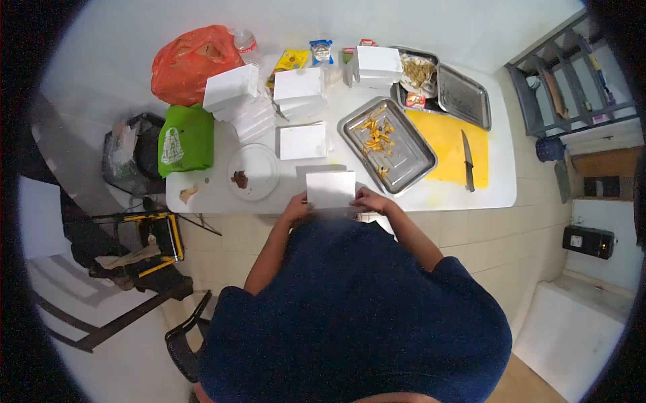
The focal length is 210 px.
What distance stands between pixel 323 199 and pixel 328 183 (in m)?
0.06

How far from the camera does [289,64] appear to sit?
0.74 m

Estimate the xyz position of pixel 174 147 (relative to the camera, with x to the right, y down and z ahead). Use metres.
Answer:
(-0.660, -0.221, 0.638)

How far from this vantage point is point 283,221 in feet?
1.90

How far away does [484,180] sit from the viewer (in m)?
0.76

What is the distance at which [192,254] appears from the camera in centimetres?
151.0

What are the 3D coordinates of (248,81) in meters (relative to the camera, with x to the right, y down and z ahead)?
(-0.248, -0.343, 0.485)

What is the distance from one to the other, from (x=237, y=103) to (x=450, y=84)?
901 millimetres

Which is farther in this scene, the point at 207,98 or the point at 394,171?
the point at 394,171

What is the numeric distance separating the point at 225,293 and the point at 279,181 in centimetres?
47.5

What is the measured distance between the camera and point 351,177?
690 mm

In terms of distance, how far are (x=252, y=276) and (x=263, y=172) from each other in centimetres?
43.4

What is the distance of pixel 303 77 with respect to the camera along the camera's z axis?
606 mm

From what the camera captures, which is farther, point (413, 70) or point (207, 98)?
point (413, 70)

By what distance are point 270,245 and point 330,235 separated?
0.17 meters

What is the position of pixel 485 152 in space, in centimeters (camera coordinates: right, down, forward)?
(71.6, -23.2, 77.4)

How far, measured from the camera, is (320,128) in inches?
27.41

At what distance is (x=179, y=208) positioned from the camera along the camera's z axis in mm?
750

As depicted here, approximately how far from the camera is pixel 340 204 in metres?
0.69

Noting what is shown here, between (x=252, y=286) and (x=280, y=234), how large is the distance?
16.0cm
